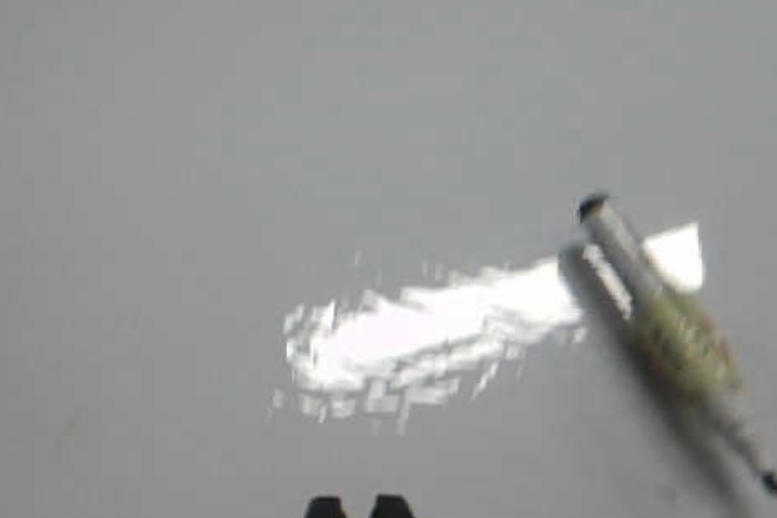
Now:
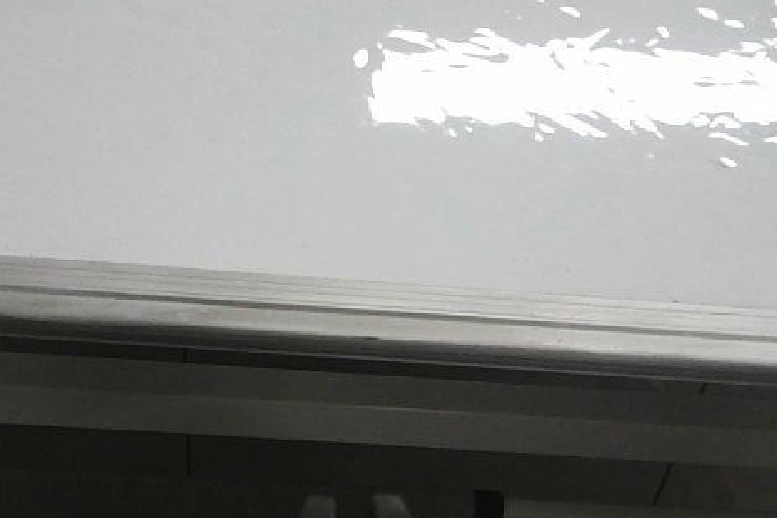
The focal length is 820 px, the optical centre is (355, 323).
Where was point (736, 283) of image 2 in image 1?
out of view
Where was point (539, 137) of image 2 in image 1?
out of view
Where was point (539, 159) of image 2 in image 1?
out of view
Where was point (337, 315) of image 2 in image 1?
out of view
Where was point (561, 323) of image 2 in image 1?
out of view
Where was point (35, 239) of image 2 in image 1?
out of view
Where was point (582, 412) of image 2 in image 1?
out of view
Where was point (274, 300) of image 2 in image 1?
out of view
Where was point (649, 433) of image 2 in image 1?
out of view
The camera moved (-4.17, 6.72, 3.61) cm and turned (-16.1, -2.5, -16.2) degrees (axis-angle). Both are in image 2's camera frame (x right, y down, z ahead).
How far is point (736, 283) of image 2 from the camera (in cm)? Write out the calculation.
Match in image 1: out of view, so can't triangulate
Depth by eye ≈ 25.1 cm
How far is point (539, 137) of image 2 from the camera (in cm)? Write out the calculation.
Match in image 1: out of view, so can't triangulate
Depth by eye ≈ 25.6 cm
